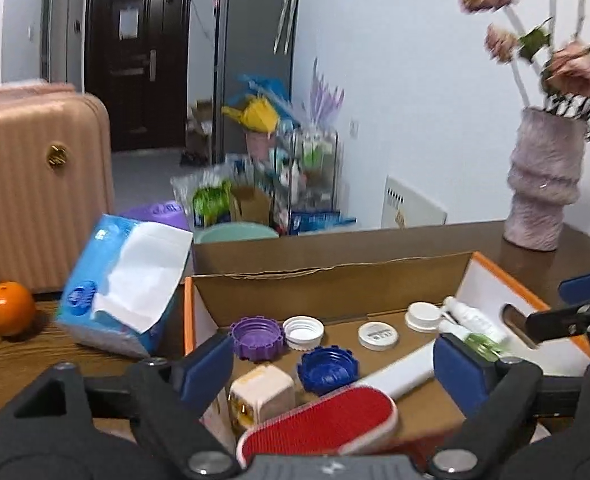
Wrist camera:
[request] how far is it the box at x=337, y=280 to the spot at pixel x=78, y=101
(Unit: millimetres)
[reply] 356 millimetres
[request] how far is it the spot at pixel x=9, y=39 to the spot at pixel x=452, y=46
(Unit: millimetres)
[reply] 2585 millimetres
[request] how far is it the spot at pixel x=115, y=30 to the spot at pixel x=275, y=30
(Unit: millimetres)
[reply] 2297 millimetres
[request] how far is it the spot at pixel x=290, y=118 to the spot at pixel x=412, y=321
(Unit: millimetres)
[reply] 2155 millimetres
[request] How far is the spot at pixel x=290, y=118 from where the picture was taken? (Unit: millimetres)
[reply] 2432 millimetres
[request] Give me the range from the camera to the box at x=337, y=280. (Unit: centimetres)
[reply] 43.8 centimetres
